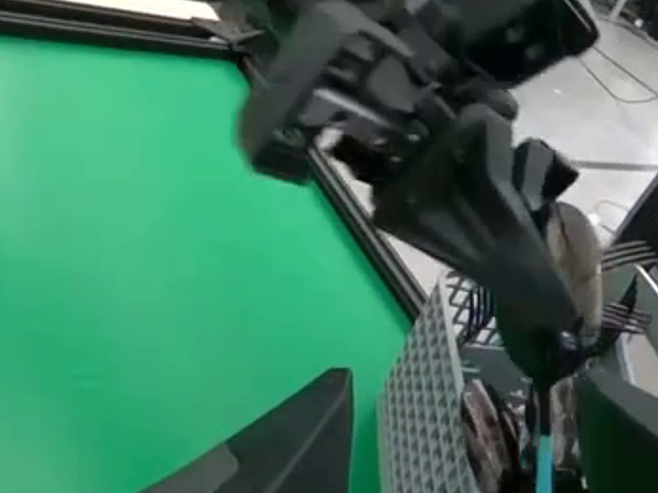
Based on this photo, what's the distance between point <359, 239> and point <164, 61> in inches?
~14 in

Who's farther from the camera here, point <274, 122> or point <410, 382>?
Point <410, 382>

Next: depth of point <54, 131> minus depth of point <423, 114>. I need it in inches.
~15 in

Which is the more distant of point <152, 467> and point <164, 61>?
Point <164, 61>

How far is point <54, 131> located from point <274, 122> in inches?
~19 in

